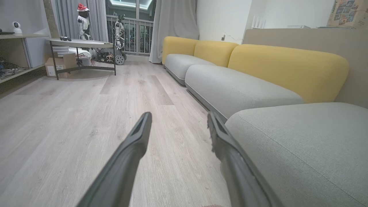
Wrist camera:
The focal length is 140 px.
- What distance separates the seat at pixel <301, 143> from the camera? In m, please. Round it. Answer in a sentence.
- From the viewpoint of this photo, the seat at pixel <301, 143> is 0.43 m away.
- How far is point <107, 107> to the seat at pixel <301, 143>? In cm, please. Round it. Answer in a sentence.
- distance from point <107, 107> to the seat at pixel <301, 143> is roughly 132 cm
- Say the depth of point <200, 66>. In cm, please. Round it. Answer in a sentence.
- Point <200, 66> has a depth from the camera of 167 cm.
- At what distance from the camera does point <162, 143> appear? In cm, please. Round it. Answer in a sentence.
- Point <162, 143> lies at roughly 89 cm from the camera.
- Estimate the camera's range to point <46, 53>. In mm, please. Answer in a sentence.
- The camera sees point <46, 53> at a depth of 1683 mm.
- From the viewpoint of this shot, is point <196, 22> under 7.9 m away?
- yep
